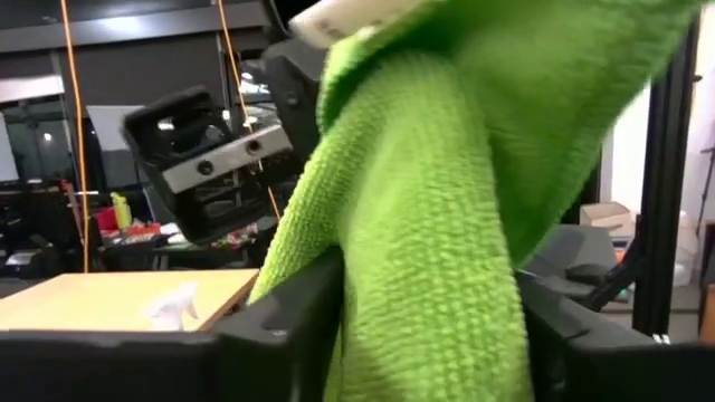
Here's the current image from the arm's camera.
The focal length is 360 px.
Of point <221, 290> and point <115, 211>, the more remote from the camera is point <115, 211>.
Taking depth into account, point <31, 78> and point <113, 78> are 709 mm apart.
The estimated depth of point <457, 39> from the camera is 85 mm.
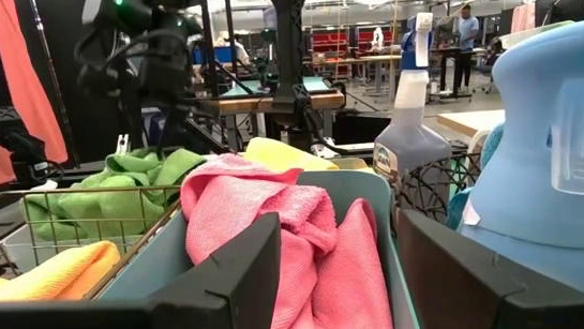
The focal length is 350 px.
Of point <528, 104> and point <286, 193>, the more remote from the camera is point <286, 193>.
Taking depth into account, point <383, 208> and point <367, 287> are 82 mm apart.
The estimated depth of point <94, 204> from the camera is 375 mm.
